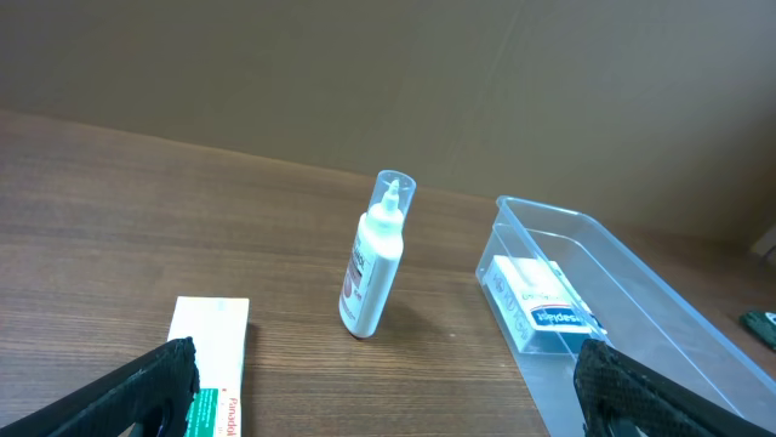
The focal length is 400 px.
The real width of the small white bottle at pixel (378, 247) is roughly 37 mm.
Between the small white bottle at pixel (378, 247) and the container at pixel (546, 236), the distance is 261 mm.
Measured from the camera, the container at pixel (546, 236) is 464 mm away.
